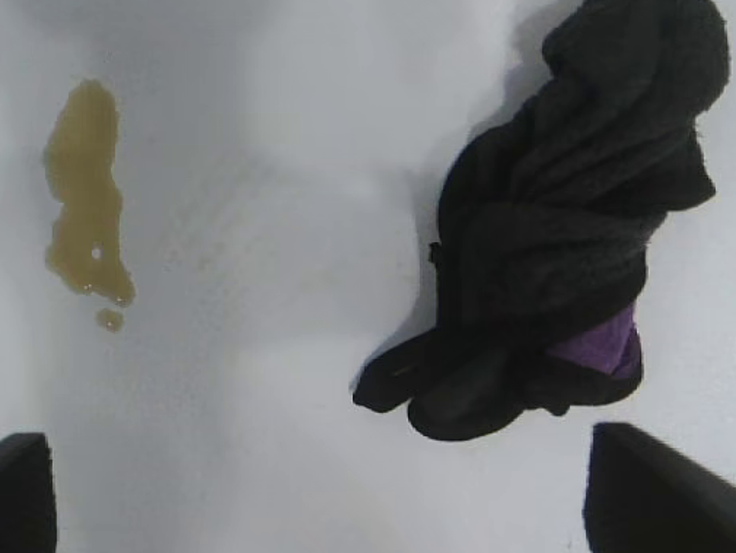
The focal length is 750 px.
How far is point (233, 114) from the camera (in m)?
0.260
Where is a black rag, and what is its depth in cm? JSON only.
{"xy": [563, 219], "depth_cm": 19.8}
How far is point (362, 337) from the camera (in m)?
0.256
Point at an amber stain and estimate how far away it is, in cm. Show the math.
Pixel: (88, 199)
Endpoints: (73, 89), (92, 294)
Size in the image = sqrt((92 - 73)^2 + (294 - 89)^2) = 206 px
Actual size ≈ 7.6 cm
Depth = focal length * actual size / size in the image = 750 * 7.6 / 206 = 27.7 cm
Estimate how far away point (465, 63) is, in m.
0.235
